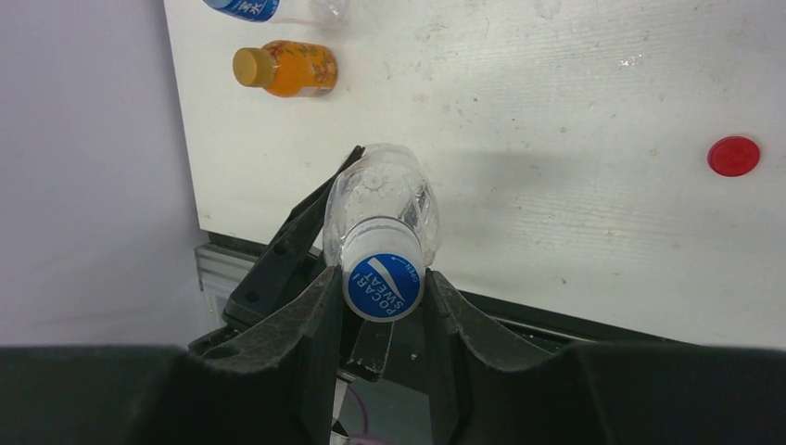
Question: In the sentence 'the red cap seen at <735, 155> is ___ than the orange bottle seen at <287, 67>', which word makes the sentence true, bigger or smaller?
Answer: Smaller.

Question: To lose sight of the orange-gold cap seen at <252, 62> as quickly as possible by panning, which way should the camera go, left or right?
Answer: Right.

Question: If the image were displayed upside down on a monitor, which of the red cap seen at <735, 155> or the orange bottle seen at <287, 67> would a viewer see further up the screen?
Answer: The red cap.

Question: If only a small patch of counter is free, is the orange bottle seen at <287, 67> the worse one to put there rather than the red cap seen at <735, 155>?
Answer: Yes.

Question: If this photo were rotated a quarter turn anticlockwise, which part would the orange-gold cap seen at <252, 62> end up in, bottom or top?
Answer: Bottom.

Question: To pan the camera from the orange bottle seen at <287, 67> toward the red cap seen at <735, 155>, which way should it not turn, right or left?
Answer: Left.

